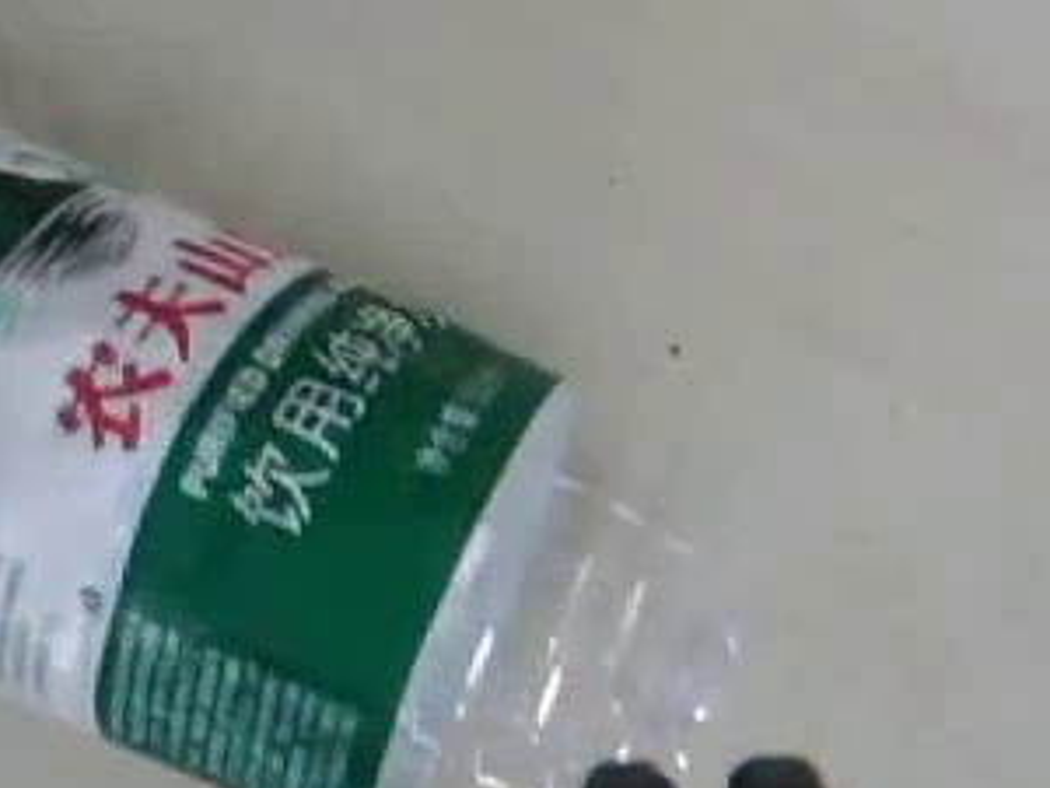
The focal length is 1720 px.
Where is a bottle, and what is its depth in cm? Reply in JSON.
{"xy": [211, 499], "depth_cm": 22.2}
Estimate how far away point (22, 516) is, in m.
0.22
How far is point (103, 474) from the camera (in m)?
0.22
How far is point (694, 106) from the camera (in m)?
0.27
